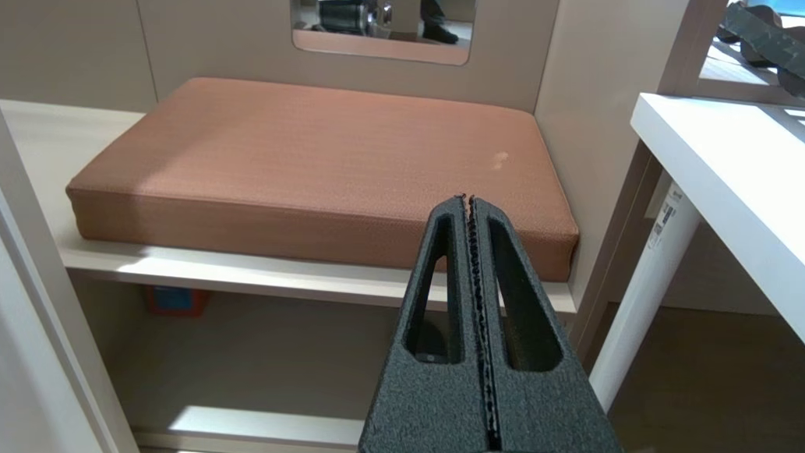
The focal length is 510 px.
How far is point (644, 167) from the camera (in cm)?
52.9
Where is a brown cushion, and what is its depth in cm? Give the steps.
Position in the image: (321, 160)
Edge pixels: (99, 154), (565, 196)
Apparent span = √((565 − 99)² + (196 − 154)²) = 468 px
Real span ≈ 66.4 cm
Depth = focal length × real span ÷ apparent span = 510 × 66.4 ÷ 468 = 72.4 cm
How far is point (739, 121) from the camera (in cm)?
44.4
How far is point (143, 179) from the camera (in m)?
0.66
